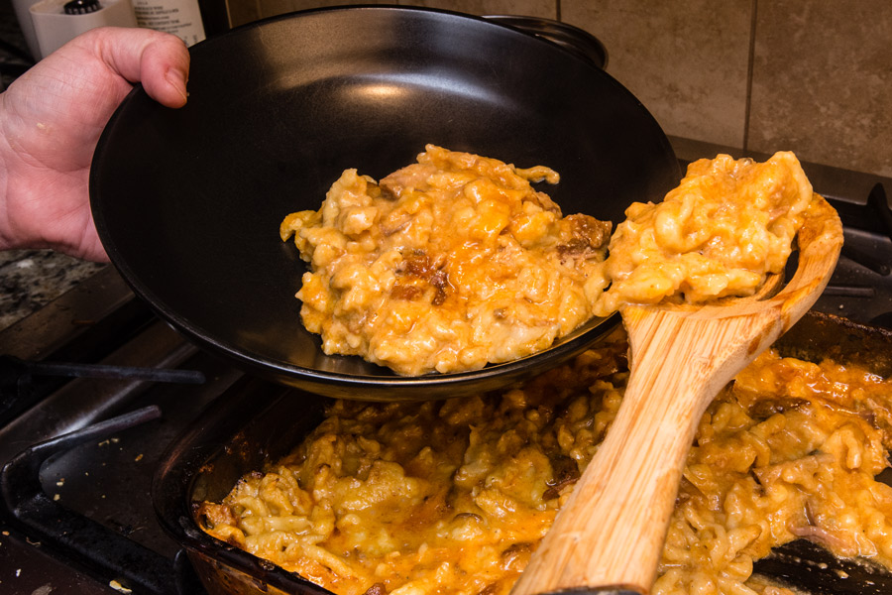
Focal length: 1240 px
Where along the depth axis is the black bowl near (328, 126), counting from the camera?
18.8 in
Where along the depth axis is the spot at pixel (518, 151), counting from the camera?
18.6 in
Where along the depth axis is the spot at pixel (508, 286), counting from the camera?
16.1 in
Where along the depth axis is the spot at pixel (428, 38), counting from the camera?
19.0 in
Where along the depth axis is the spot at pixel (739, 322), counting from the camera?
14.6 in
